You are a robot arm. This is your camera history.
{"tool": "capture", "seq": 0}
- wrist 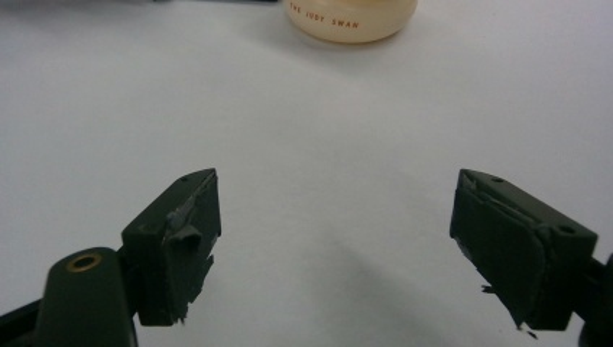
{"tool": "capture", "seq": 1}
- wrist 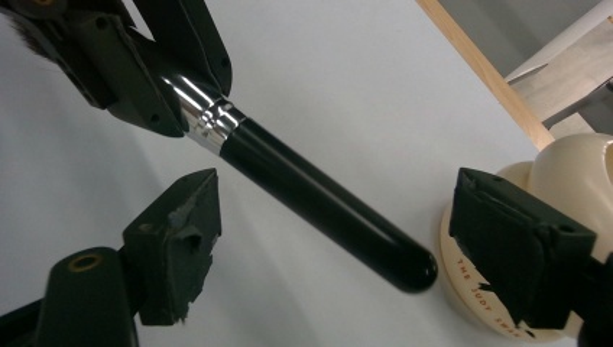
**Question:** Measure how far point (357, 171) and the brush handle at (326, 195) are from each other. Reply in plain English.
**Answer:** approx 0.123 metres

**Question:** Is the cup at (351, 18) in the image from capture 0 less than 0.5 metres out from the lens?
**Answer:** Yes.

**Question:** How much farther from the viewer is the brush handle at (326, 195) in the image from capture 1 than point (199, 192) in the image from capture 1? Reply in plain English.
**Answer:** The brush handle at (326, 195) in the image from capture 1 sits 0.021 metres further back.

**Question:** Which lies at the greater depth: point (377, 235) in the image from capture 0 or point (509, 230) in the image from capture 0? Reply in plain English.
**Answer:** Point (377, 235) in the image from capture 0 is the more distant one.

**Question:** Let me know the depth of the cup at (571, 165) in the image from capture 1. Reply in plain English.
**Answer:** About 0.146 metres from the camera.

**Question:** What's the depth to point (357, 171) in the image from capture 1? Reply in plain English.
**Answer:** The depth is 0.218 metres.

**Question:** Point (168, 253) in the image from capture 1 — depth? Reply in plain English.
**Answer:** I'd estimate 0.062 metres.

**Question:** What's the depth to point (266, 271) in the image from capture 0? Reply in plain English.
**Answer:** Estimated at 0.135 metres.

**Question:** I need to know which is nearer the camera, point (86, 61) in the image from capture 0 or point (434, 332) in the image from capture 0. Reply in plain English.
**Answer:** Closer: point (434, 332) in the image from capture 0

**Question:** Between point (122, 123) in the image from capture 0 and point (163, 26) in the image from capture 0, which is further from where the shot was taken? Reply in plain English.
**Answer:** I think point (163, 26) in the image from capture 0.

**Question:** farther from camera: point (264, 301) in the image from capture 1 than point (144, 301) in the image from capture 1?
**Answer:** Yes.

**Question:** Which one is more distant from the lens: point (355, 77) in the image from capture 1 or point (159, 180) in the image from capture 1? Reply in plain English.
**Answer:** Point (355, 77) in the image from capture 1 is further.

